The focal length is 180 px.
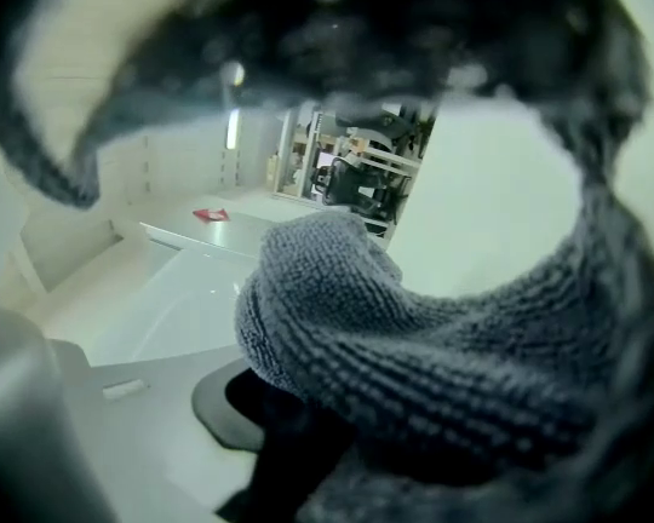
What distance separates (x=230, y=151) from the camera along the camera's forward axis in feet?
8.276

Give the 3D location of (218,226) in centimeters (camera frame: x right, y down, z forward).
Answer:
(-38.5, -11.8, 59.2)

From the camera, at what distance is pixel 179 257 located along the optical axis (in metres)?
0.495

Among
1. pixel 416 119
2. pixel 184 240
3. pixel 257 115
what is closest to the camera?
pixel 184 240

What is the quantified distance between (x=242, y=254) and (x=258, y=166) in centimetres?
316.6

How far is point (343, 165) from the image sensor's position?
163.0 cm

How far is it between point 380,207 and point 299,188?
1377mm

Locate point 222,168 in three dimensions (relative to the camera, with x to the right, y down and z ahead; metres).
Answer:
(-1.745, -1.499, 2.586)

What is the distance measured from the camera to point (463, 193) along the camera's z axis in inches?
5.77

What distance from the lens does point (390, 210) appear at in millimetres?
1915

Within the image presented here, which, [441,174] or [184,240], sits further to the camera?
[184,240]

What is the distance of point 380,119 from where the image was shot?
118.7 cm

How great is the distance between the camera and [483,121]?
0.113 metres

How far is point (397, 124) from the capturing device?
1.184 m

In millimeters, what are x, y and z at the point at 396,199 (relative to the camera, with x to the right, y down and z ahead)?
(780, -696, 1895)

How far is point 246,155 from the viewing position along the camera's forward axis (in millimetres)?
2739

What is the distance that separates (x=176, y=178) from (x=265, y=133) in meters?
1.820

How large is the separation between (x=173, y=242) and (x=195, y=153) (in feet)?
7.544

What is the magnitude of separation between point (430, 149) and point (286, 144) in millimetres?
2753

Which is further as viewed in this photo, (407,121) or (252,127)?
(252,127)

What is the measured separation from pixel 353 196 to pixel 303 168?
3.859ft

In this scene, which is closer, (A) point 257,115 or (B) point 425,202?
(B) point 425,202

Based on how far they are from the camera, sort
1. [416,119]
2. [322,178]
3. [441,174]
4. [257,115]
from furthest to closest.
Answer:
1. [257,115]
2. [322,178]
3. [416,119]
4. [441,174]
